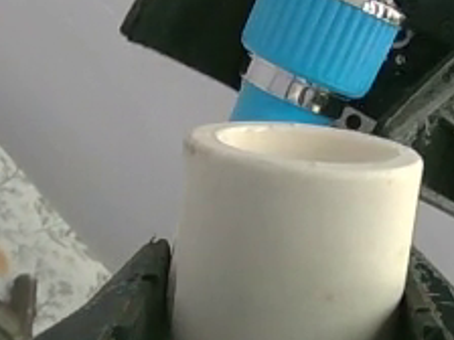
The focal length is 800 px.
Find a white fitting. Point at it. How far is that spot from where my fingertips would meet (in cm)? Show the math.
Where the fingertips would meet: at (281, 263), depth ≈ 14.9 cm
White fitting: at (298, 247), depth ≈ 10.1 cm
Forward = object depth − fingertip depth = 10.1 − 14.9 = -4.8 cm
Right of the fingertips ≈ 0.3 cm
Down from the fingertips ≈ -0.8 cm
Total distance = √(forward² + right² + down²) = √((-4.8)² + 0.3² + (-0.8)²) = 4.9 cm
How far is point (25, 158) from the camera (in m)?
0.863
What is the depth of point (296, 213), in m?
0.101
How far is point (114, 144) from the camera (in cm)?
85.4
